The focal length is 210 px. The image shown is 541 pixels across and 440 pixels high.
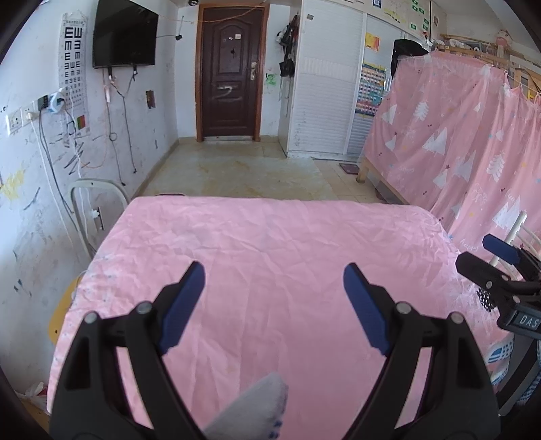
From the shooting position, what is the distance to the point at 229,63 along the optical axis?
2154mm

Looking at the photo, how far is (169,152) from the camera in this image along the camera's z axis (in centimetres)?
227.9

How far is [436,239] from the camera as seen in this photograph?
277 mm

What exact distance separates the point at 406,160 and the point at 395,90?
726mm

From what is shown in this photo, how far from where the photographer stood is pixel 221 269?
0.221 meters

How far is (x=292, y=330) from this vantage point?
0.563ft

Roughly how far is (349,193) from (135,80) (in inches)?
86.49

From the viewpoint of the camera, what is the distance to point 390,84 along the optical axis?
6.481 ft

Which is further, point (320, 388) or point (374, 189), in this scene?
point (374, 189)

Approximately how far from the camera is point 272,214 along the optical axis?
307mm

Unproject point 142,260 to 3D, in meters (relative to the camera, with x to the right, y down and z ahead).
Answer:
(-0.159, 0.056, 0.212)

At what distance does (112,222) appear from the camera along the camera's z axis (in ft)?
3.662

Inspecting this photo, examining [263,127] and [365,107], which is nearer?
[365,107]

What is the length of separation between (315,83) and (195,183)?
5.373ft

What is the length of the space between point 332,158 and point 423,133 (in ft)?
4.452

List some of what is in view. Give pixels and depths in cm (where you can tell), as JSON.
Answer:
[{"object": "pink patterned curtain", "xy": [456, 134]}, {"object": "dark door", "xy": [231, 71], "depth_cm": 223.8}, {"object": "white plastic bag", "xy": [34, 393]}, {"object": "wrinkled pink cloth", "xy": [270, 237], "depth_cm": 27.1}]

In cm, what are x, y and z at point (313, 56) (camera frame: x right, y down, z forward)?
(42.0, -165.4, 170.4)
